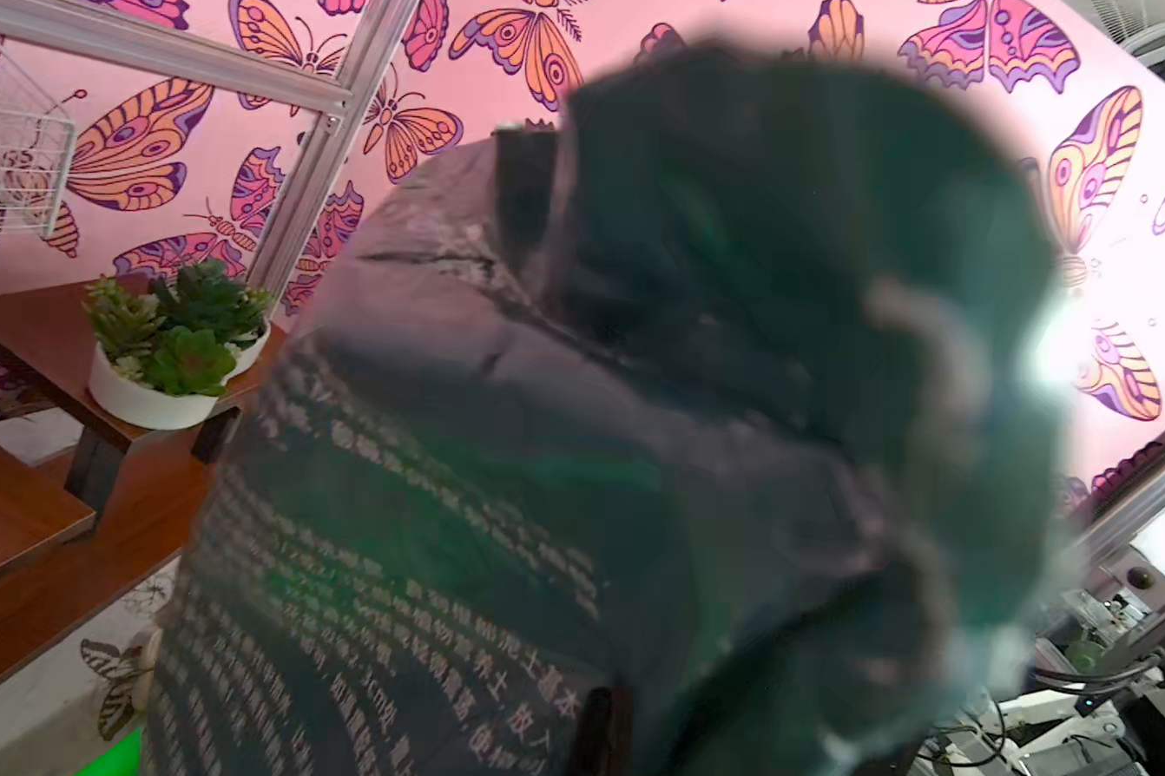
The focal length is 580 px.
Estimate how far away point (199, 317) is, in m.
0.44
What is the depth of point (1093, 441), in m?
0.65
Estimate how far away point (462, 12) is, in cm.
69.9
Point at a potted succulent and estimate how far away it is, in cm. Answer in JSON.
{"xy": [177, 338], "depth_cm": 40.8}
